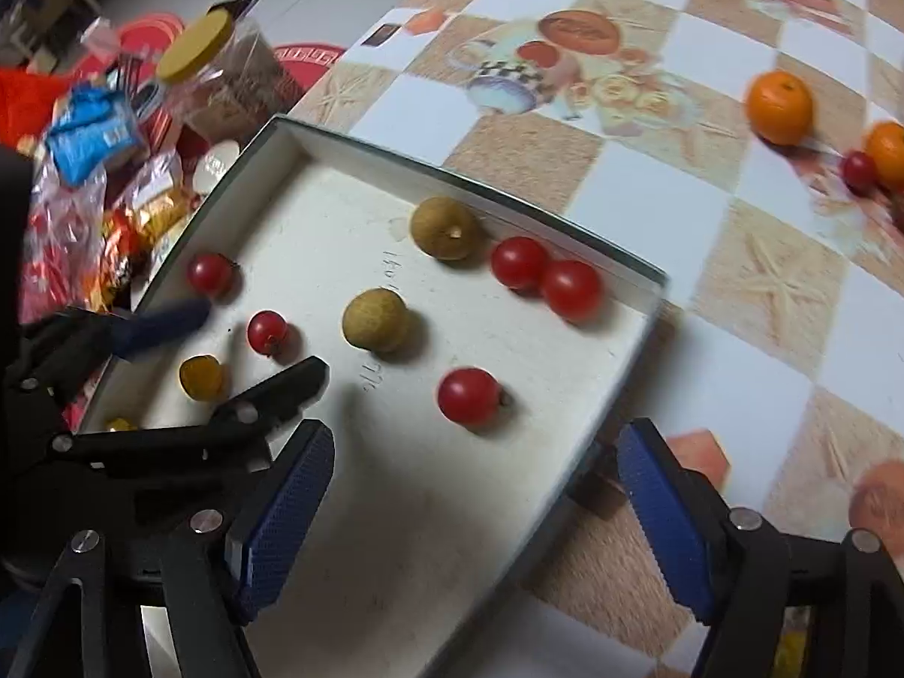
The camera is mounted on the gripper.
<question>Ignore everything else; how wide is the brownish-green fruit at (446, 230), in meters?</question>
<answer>0.028</answer>
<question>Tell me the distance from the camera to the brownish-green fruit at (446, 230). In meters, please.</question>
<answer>0.179</answer>
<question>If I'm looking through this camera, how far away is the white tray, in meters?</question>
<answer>0.163</answer>
